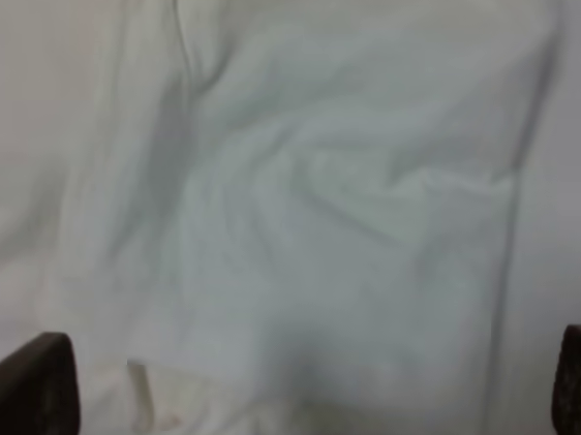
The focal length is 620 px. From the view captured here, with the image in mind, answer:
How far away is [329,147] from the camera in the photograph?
28.2cm

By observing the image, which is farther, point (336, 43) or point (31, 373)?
point (336, 43)

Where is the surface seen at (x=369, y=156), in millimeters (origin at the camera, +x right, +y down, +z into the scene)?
(36, -28, 286)

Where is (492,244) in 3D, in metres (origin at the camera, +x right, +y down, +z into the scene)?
(0.098, 0.013, 0.303)

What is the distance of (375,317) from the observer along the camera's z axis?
28.2 centimetres

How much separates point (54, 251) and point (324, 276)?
113 millimetres

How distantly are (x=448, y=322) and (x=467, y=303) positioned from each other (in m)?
0.014

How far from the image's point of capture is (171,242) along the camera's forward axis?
0.260m

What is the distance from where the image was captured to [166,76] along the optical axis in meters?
0.259

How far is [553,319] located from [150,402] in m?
0.200

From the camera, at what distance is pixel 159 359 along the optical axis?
0.863ft

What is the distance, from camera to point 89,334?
0.867 feet

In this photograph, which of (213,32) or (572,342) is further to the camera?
(213,32)

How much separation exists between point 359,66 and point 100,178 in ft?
0.406

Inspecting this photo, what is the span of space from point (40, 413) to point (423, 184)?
0.222 m

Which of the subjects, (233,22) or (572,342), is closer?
(572,342)

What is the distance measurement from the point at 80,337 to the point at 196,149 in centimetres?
9.4

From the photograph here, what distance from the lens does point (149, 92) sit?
0.257 metres

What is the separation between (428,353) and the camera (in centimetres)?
29.4

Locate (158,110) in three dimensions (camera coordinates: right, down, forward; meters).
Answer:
(-0.055, -0.045, 0.259)

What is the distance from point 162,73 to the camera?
258mm
